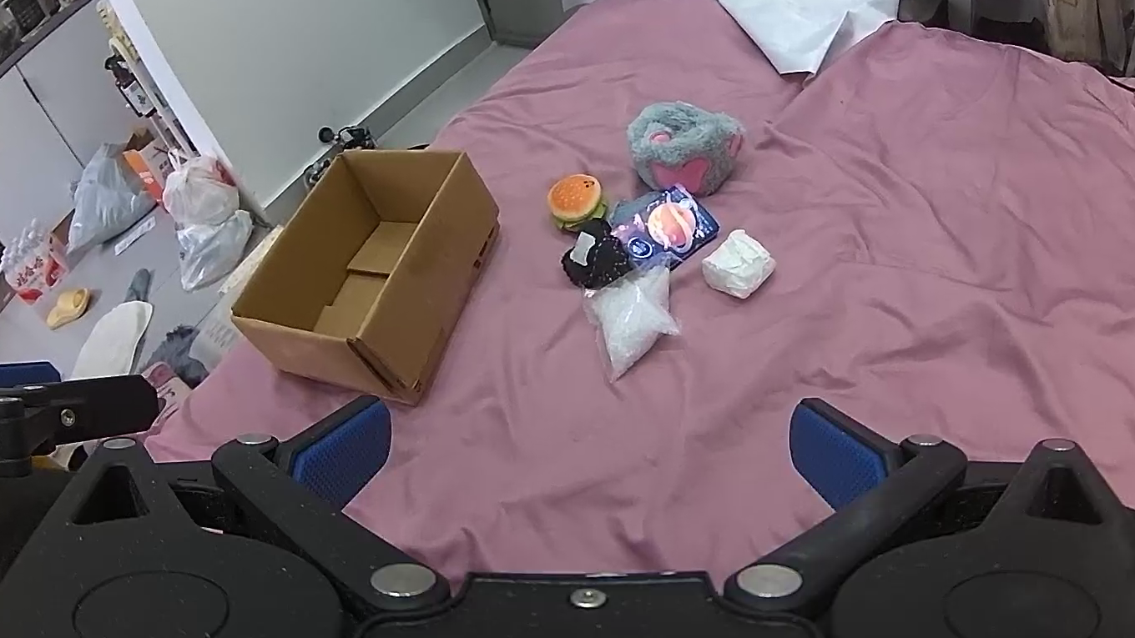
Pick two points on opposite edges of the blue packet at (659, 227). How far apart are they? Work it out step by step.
True size ≈ 6.8 cm
Endpoints: (625, 249), (699, 203)
Size in the image = √((699 − 625)² + (249 − 203)²) = 87 px
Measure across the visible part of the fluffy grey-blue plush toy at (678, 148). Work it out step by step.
True size ≈ 9.4 cm
Endpoints: (627, 132), (733, 165)
Size in the image = √((733 − 627)² + (165 − 132)²) = 111 px
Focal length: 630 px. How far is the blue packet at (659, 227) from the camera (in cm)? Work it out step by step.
Distance from the camera = focal length × true size ÷ size in the image = 630 × 6.8 ÷ 87 = 49.2 cm
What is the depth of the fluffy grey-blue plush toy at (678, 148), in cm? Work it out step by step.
Distance from the camera = focal length × true size ÷ size in the image = 630 × 9.4 ÷ 111 = 53.4 cm
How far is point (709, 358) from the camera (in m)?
0.41
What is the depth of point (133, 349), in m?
1.26
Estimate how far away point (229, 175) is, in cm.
138.8
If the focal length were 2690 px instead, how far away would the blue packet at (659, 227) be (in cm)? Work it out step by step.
Distance from the camera = focal length × true size ÷ size in the image = 2690 × 6.8 ÷ 87 = 210.3 cm
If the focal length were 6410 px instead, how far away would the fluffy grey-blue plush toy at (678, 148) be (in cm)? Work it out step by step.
Distance from the camera = focal length × true size ÷ size in the image = 6410 × 9.4 ÷ 111 = 542.8 cm
